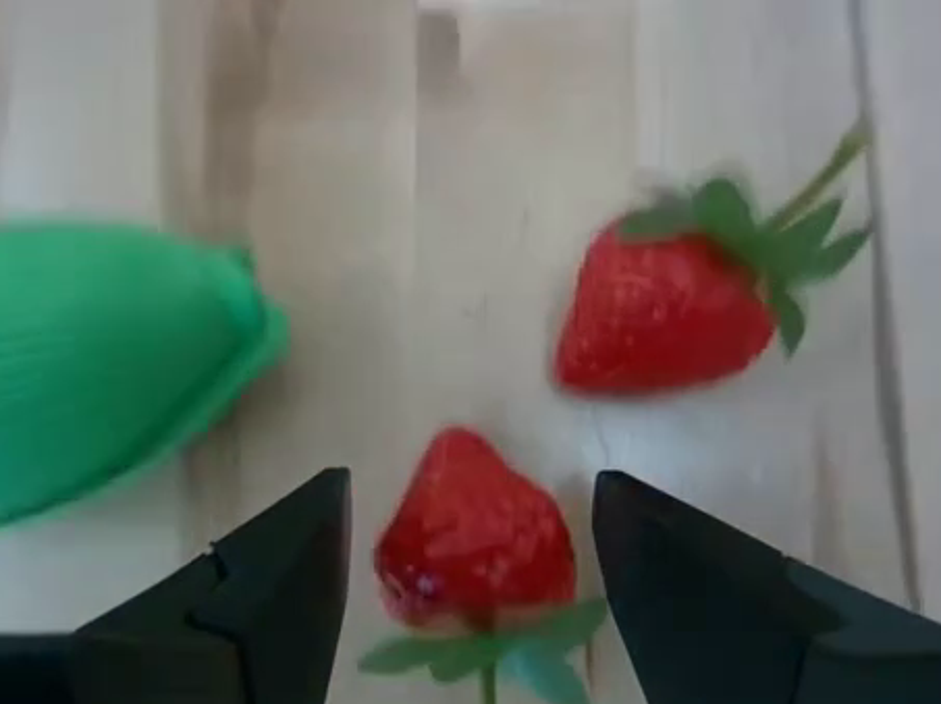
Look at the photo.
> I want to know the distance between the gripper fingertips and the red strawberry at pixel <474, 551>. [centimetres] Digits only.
1.1
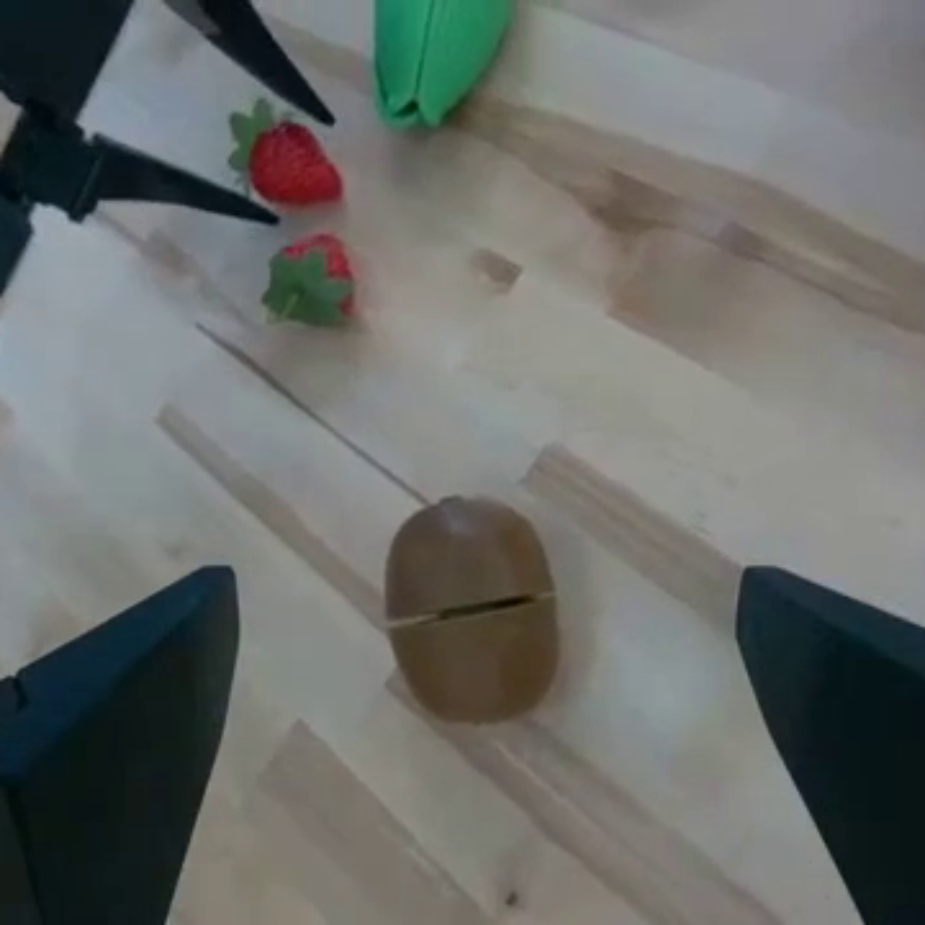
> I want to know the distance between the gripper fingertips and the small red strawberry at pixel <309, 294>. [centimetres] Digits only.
21.2
